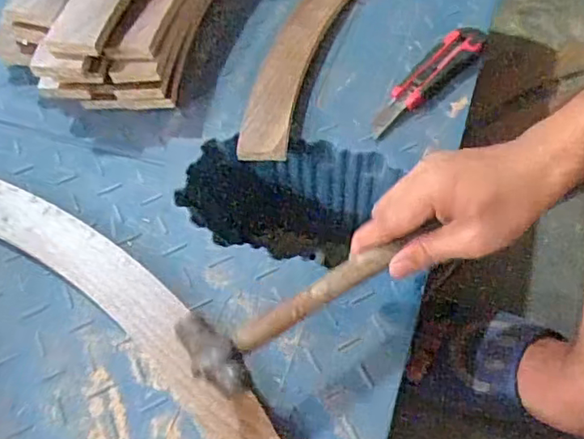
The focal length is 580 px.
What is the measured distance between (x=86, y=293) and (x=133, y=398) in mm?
103

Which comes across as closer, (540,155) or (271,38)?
(540,155)

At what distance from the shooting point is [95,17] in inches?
23.68

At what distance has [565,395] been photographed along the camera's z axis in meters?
0.461

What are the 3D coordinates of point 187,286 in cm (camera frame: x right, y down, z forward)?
(-8.5, 5.7, 51.3)

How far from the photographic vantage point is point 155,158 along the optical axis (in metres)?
0.601

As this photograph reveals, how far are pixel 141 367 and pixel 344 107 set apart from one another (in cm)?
32.1

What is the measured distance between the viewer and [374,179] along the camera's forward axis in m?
0.597

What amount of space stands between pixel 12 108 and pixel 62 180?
0.116 meters

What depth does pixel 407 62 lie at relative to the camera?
2.103ft

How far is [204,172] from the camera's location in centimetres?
62.0

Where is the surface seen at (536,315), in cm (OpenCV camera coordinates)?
(26.6, 10.5, 59.5)

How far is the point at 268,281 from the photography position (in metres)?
0.513

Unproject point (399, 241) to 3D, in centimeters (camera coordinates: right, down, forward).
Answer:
(8.2, 1.7, 43.5)

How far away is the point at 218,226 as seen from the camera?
0.651 m

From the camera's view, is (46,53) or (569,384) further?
(46,53)

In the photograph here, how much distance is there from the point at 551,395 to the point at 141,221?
39.9 centimetres

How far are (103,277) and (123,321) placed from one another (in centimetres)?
4.4

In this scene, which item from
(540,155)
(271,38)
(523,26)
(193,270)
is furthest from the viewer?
(523,26)

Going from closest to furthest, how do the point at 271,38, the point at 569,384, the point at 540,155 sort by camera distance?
the point at 540,155 → the point at 569,384 → the point at 271,38

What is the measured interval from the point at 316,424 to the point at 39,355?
229 mm

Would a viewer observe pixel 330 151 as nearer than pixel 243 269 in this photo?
No

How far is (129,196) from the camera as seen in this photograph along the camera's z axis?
22.76 inches
